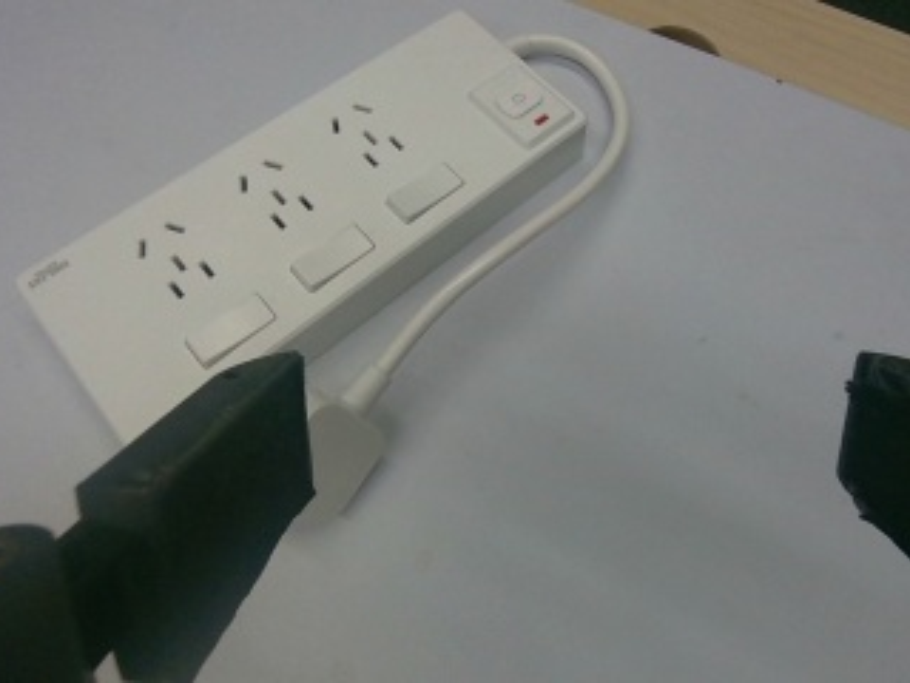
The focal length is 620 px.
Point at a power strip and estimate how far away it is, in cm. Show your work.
Location: (277, 246)
Edge pixels: (74, 372), (545, 85)
Size in pixels = sqrt((545 - 74)**2 + (372 - 85)**2) = 552 px
Physical size ~ 20.9 cm
Distance from the camera = focal length * physical size / size in pixels = 620 * 20.9 / 552 = 23.5 cm
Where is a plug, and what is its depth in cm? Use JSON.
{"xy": [348, 445], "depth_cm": 20.3}
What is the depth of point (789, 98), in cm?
29.7
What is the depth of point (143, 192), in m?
0.266
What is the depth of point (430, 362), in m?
0.239
